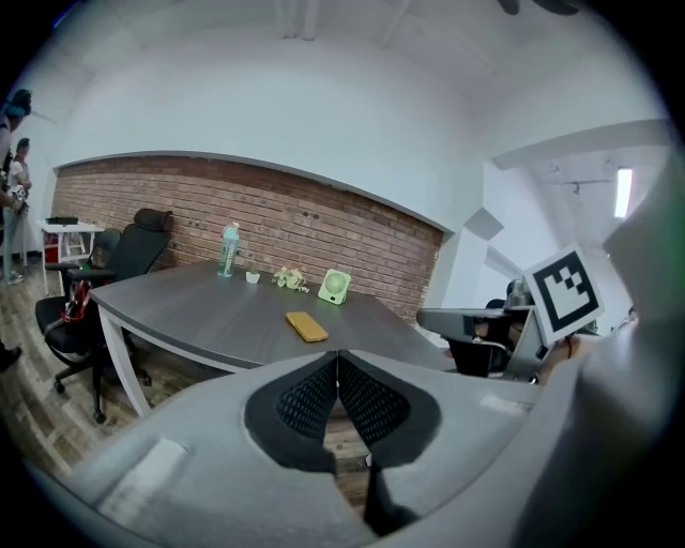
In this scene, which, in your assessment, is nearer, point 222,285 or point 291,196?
point 222,285

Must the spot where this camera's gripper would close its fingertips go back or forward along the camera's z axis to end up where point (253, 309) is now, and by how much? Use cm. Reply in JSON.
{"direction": "forward", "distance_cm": 39.4}

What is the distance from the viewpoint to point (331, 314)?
2.211ft

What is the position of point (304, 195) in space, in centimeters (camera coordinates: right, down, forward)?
(-24.6, -51.7, 101.5)

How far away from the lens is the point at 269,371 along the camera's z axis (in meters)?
0.07

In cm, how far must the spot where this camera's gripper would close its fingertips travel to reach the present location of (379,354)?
40.5

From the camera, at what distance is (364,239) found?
115.2 cm

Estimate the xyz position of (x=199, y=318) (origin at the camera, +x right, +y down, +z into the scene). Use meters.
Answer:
(-0.382, 0.126, 0.346)

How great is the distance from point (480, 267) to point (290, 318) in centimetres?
161.0

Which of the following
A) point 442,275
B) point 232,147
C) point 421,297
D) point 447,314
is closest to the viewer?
point 447,314

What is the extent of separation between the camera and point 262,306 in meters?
0.55

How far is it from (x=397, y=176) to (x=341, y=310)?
3.131 feet

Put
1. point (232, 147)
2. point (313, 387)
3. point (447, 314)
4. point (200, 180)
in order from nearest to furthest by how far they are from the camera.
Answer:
point (313, 387) → point (447, 314) → point (232, 147) → point (200, 180)

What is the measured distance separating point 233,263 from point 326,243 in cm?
59.8

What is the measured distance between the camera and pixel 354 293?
1.15 metres

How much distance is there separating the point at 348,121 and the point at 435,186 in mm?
784

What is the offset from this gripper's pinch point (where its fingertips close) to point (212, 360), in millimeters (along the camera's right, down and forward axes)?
(-288, 140, 161)

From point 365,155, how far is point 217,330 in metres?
1.17

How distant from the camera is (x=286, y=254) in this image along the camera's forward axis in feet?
3.45

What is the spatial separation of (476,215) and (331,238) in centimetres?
114.8

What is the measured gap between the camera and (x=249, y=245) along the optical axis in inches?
39.02

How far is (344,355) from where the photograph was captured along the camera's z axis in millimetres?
99

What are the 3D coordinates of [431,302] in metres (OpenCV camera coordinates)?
(0.780, 0.262, 1.268)

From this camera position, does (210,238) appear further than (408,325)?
Yes

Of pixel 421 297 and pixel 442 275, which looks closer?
pixel 442 275

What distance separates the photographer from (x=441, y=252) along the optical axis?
1.28m

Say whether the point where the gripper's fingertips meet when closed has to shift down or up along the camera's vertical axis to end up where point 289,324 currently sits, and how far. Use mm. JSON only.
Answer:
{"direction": "down", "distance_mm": 116}
